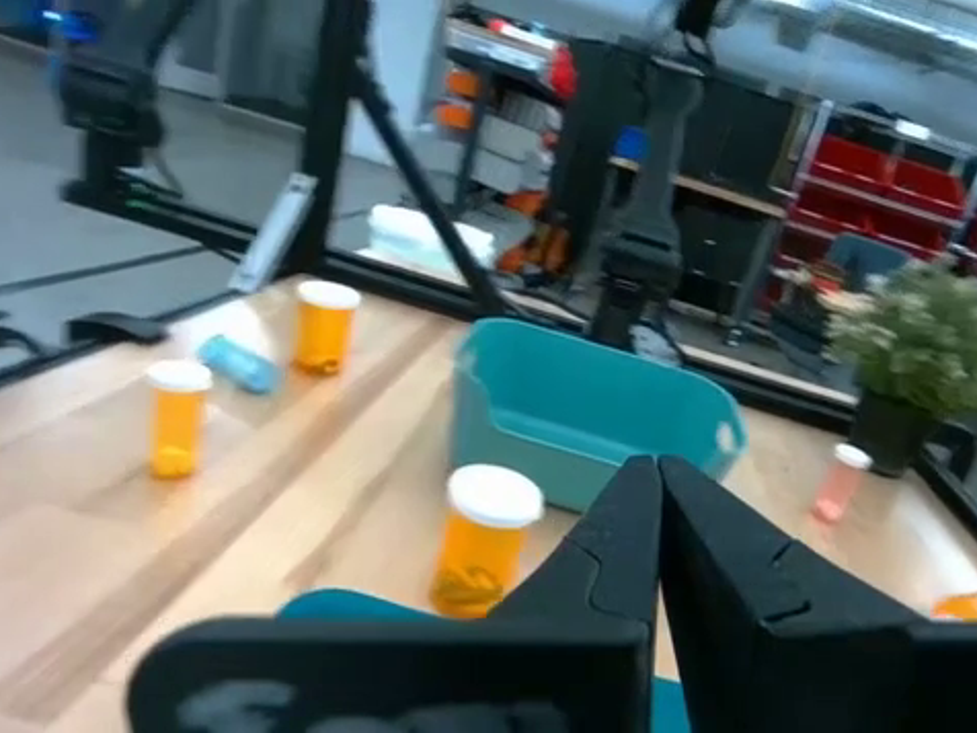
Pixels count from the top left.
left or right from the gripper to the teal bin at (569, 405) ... Left.
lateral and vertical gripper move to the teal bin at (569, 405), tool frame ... 1in left / 7in down.
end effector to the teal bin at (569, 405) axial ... 16in.
